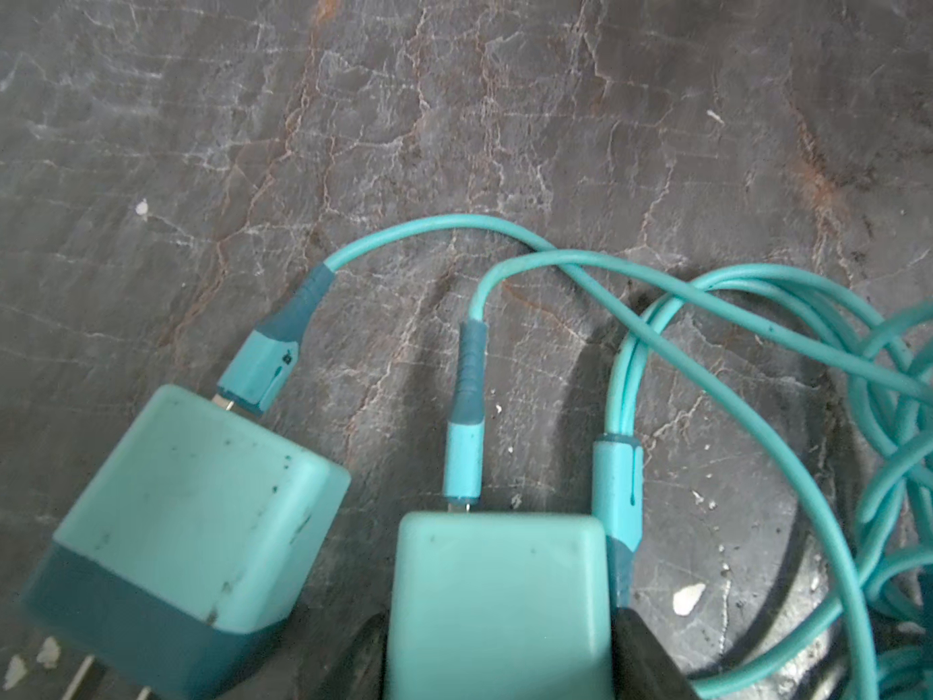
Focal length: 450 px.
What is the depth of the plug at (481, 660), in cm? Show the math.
Real size ≈ 3.8 cm
Opposite edges: (387, 660), (611, 660)
Size in the image = 611 - 387 = 224 px
Distance = focal length × real size / size in the image = 450 × 3.8 / 224 = 7.6 cm
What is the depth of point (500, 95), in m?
0.14
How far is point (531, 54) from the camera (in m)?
0.15
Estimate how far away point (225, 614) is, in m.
0.08
